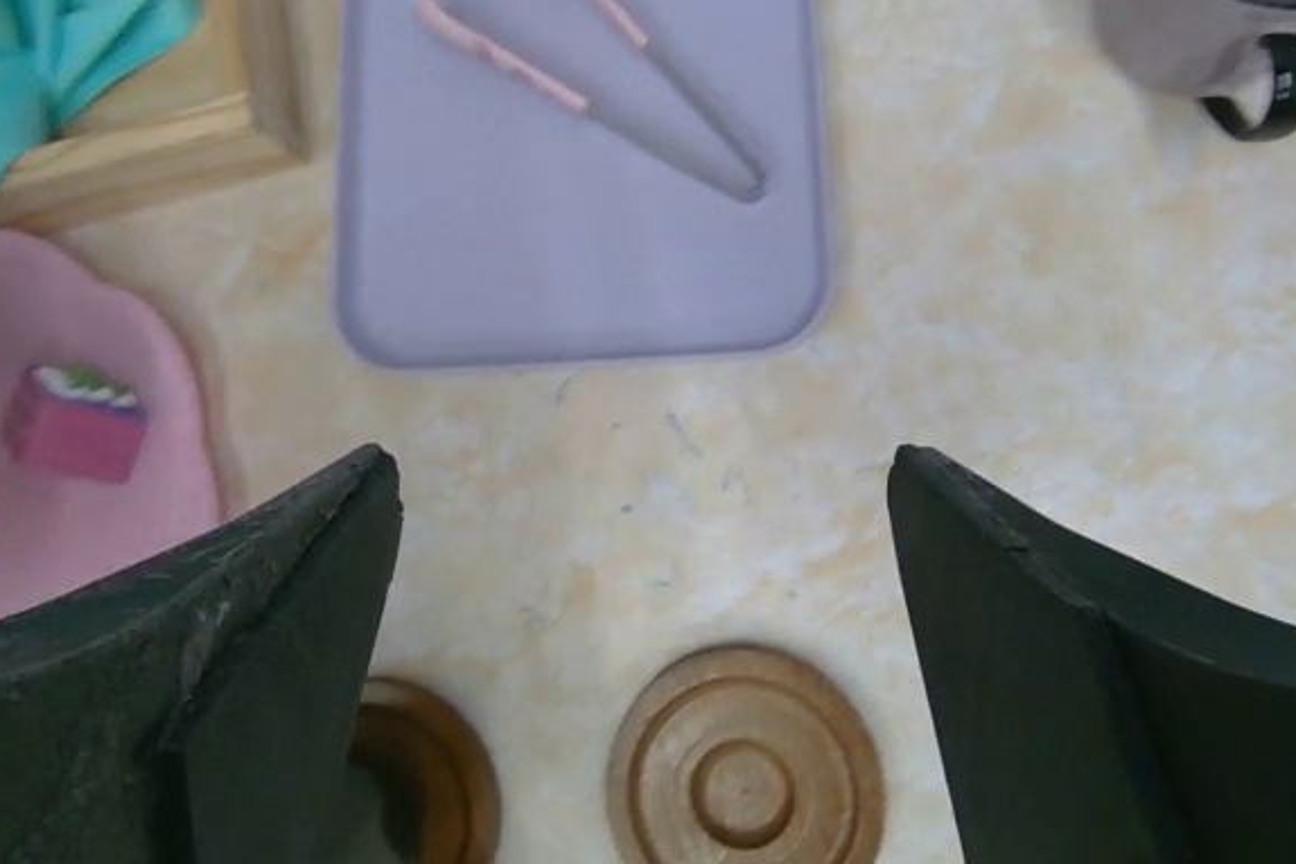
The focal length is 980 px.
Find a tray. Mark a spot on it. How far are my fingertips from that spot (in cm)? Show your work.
Where the fingertips would meet: pixel (649, 463), depth ≈ 14.9 cm
Tray: pixel (531, 249), depth ≈ 43.5 cm
Ahead = object depth - fingertip depth = 43.5 - 14.9 = 28.6 cm
Right of the fingertips ≈ -6.0 cm
Down from the fingertips ≈ -5.6 cm
Distance = sqrt(ahead^2 + right^2 + down^2) = sqrt(28.6^2 + (-6.0)^2 + (-5.6)^2) = 29.8 cm
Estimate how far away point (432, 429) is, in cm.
43.0
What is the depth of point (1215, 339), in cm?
39.3
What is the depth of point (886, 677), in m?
0.388
